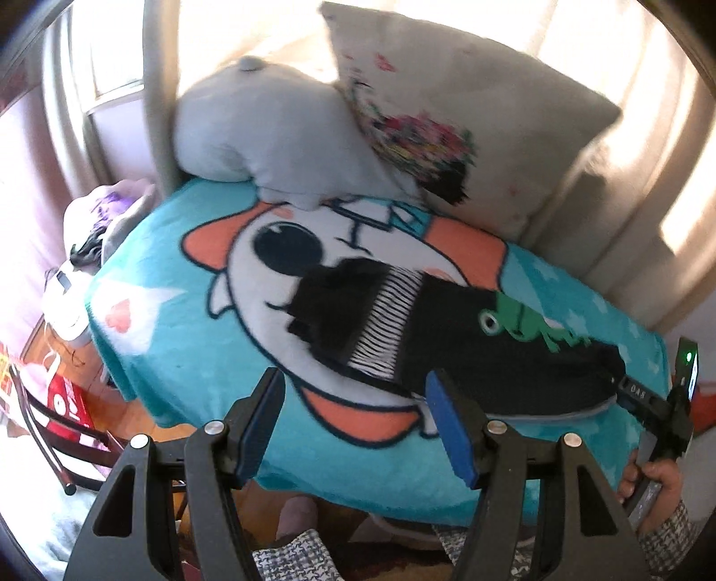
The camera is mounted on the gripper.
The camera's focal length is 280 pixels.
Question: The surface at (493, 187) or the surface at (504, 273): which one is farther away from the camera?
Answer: The surface at (504, 273)

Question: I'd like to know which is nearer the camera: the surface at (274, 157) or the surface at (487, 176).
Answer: The surface at (487, 176)

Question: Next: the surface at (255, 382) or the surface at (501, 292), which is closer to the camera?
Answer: The surface at (255, 382)

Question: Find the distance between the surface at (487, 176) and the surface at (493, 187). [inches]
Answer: About 1 inch

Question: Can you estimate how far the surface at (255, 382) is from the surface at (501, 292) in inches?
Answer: About 13 inches

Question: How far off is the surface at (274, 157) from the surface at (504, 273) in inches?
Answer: About 15 inches

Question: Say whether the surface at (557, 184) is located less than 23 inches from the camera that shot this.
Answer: Yes

